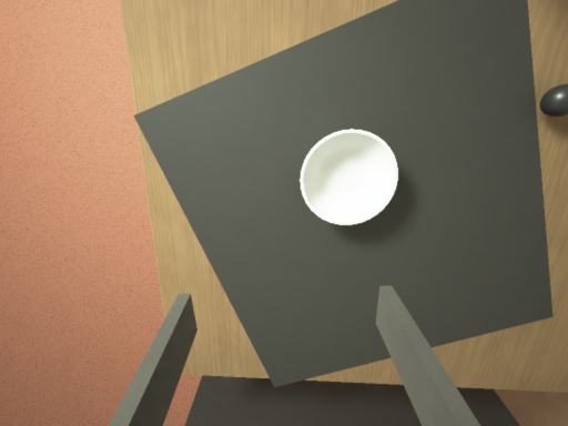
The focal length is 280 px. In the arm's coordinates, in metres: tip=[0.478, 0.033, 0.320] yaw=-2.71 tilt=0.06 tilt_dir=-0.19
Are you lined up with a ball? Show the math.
Ball: pixel (555, 101)
Where the gripper would land: (290, 175)
Offset right in the image ~ 0.264 m
Offset up in the image ~ 0.071 m
Image right, in the arm's axes = (cos(yaw), sin(yaw)) = (cos(-2.71), sin(-2.71)) = (-0.908, -0.418)
Image up, in the arm's axes = (-sin(yaw), cos(yaw)) = (0.418, -0.908)
Move = offset right * image right + offset up * image up = 0.264 * (-0.908, -0.418) + 0.071 * (0.418, -0.908) = (-0.210, -0.175) m
Goal = tip + move = (0.478, 0.033) + (-0.210, -0.175) = (0.268, -0.142) m
Length of the move = sqrt((-0.210)**2 + (-0.175)**2) = 0.273 m
Lined up (within 0.02 m)? 0.273 >= 0.02, so no
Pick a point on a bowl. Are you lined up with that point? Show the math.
Bowl: pixel (348, 176)
Where the gripper would land: (290, 175)
Offset right in the image ~ 0.068 m
Offset up in the image ~ -0.003 m
Image right, in the arm's axes = (cos(yaw), sin(yaw)) = (cos(-2.71), sin(-2.71)) = (-0.908, -0.418)
Image up, in the arm's axes = (-sin(yaw), cos(yaw)) = (0.418, -0.908)
Move = offset right * image right + offset up * image up = 0.068 * (-0.908, -0.418) + (-0.003) * (0.418, -0.908) = (-0.063, -0.026) m
Goal = tip + move = (0.478, 0.033) + (-0.063, -0.026) = (0.415, 0.007) m
Length of the move = sqrt((-0.063)**2 + (-0.026)**2) = 0.068 m
Lined up (within 0.02 m)? 0.068 >= 0.02, so no
